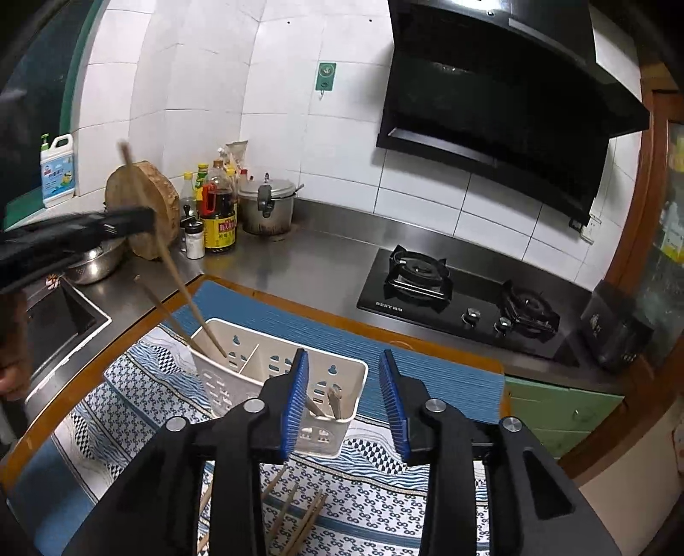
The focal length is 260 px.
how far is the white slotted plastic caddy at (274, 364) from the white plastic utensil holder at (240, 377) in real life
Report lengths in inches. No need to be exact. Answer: Roughly 3 in
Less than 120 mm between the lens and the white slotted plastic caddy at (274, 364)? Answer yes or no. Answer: No
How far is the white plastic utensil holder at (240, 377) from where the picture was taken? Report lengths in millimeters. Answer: Roughly 232 mm
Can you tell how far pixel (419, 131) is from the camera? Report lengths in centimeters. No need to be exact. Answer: Roughly 76 cm
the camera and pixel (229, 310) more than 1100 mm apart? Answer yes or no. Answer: No
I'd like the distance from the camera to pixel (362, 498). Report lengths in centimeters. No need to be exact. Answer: Roughly 25 cm
